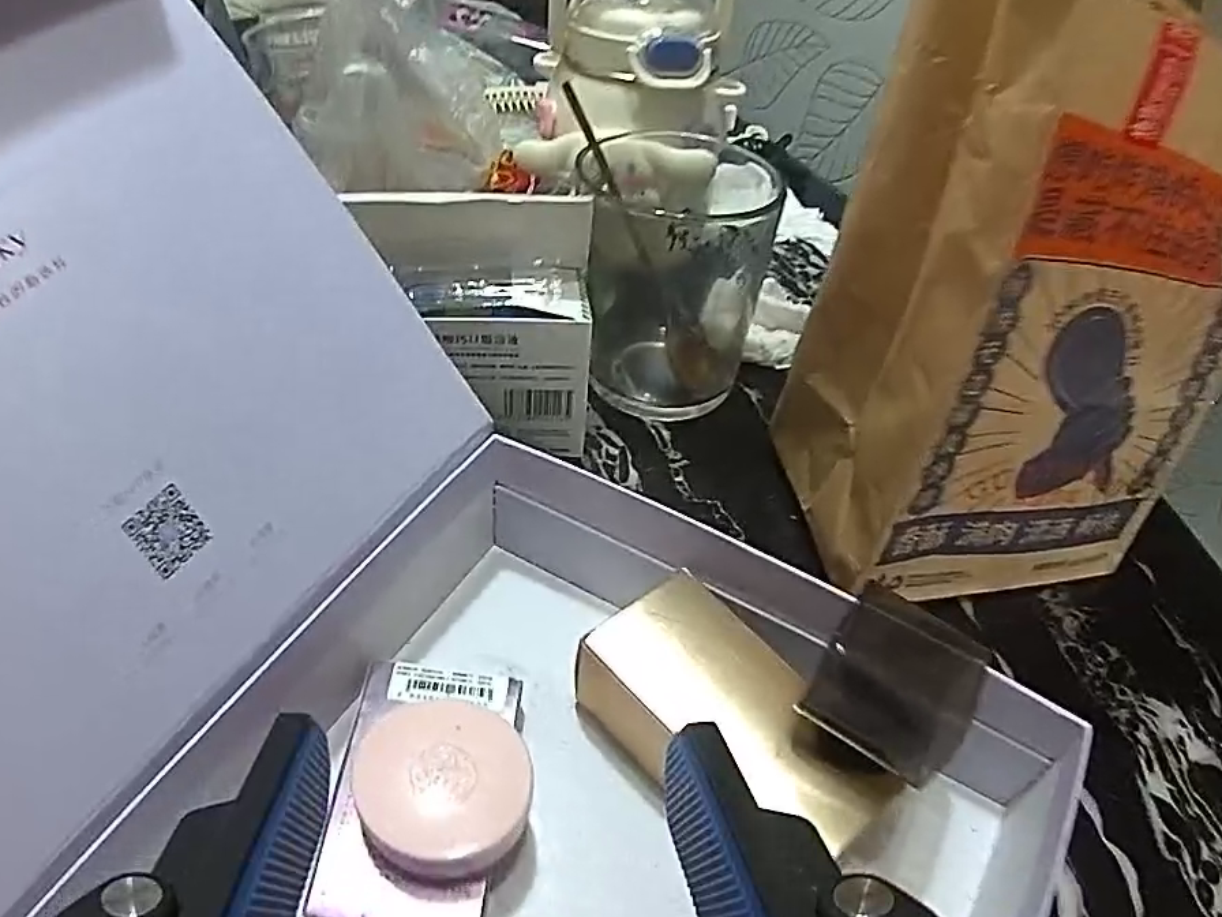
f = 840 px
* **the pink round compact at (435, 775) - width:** 4.8 cm
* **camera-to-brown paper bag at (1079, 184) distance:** 17.0 cm
